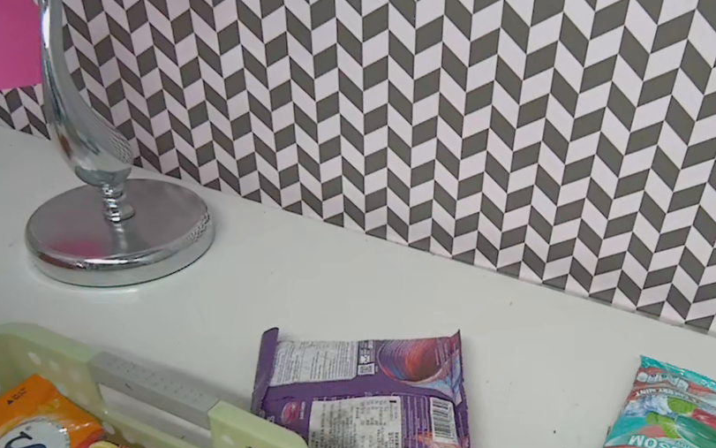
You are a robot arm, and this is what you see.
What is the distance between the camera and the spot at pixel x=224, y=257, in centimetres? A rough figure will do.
Roughly 62 cm
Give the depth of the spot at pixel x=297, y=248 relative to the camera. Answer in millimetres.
Roughly 632 mm
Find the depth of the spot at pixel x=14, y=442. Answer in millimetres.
Roughly 378 mm
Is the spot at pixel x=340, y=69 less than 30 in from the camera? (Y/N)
Y
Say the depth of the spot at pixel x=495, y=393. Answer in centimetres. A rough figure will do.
Roughly 46 cm
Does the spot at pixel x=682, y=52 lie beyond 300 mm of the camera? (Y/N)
Y
